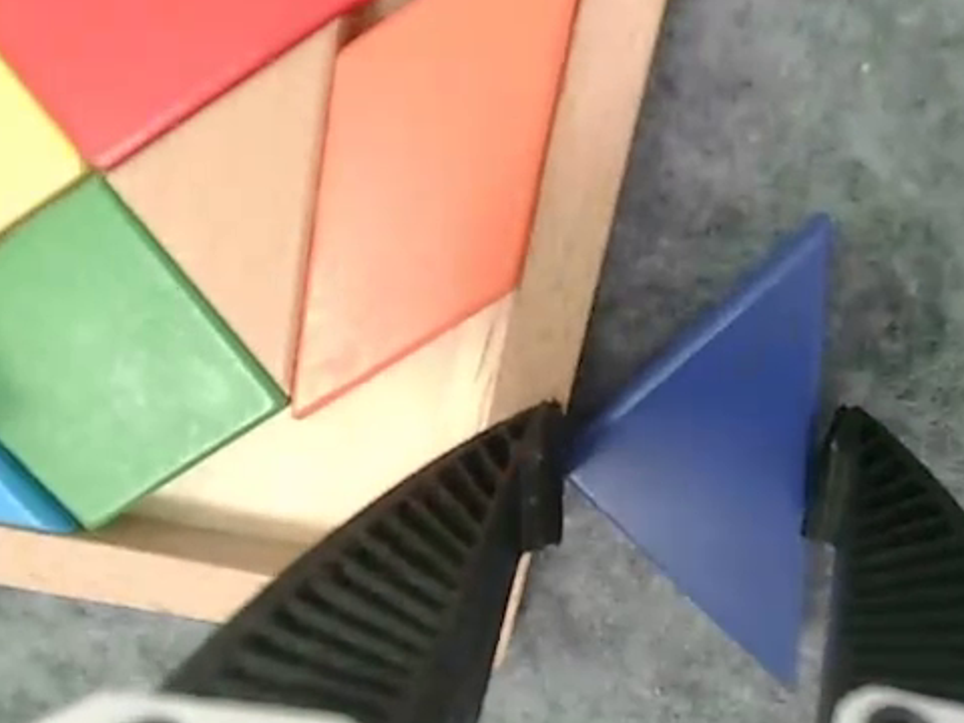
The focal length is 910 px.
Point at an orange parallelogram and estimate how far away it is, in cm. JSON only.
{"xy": [448, 145], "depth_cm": 11.0}
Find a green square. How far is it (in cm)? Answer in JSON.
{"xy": [97, 346], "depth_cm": 11.9}
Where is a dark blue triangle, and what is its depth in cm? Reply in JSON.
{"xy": [728, 466], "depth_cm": 11.5}
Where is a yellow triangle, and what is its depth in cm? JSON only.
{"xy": [3, 137], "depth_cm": 11.1}
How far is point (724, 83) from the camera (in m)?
0.109
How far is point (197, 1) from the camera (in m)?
0.106
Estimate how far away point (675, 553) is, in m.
0.118
